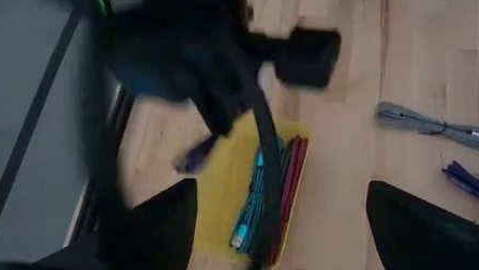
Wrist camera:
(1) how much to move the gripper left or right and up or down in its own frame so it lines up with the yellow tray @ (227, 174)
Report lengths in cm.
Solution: left by 6, down by 17
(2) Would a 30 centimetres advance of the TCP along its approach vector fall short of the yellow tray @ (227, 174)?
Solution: yes
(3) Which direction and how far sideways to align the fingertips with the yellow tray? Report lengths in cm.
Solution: left by 6
